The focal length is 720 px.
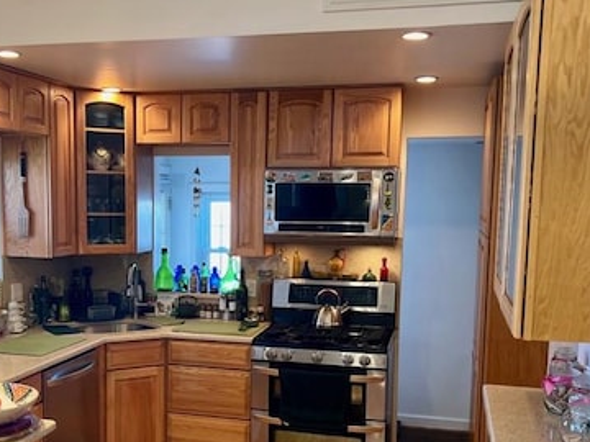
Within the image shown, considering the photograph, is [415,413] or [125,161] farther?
[415,413]

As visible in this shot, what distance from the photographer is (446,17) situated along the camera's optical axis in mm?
2842

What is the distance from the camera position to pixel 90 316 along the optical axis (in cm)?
443

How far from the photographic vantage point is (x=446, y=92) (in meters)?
4.46

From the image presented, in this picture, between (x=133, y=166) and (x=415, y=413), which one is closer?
(x=133, y=166)

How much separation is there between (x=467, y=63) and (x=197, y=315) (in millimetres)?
2239

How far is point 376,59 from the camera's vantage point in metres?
3.50

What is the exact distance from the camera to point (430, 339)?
536cm

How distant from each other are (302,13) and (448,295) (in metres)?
2.94

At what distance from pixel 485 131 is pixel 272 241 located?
4.62 feet

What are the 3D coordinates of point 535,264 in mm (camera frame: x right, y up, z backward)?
(627, -119, -1987)

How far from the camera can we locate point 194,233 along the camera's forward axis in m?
4.82

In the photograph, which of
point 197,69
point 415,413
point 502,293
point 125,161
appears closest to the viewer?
point 502,293

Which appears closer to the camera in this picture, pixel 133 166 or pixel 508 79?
pixel 508 79

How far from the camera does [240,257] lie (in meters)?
4.71

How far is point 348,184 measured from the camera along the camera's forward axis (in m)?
4.29

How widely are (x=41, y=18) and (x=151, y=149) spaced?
5.48 ft

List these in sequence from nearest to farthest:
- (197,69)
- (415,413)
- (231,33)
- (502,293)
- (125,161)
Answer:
(502,293)
(231,33)
(197,69)
(125,161)
(415,413)

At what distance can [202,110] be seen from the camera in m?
4.45

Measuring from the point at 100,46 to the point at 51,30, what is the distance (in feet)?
0.71

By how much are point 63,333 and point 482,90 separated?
2.81 m

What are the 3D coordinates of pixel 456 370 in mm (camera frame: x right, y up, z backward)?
(1162, -1094, -5337)

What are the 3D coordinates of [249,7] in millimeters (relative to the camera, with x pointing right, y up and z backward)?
(-186, 847, -2962)
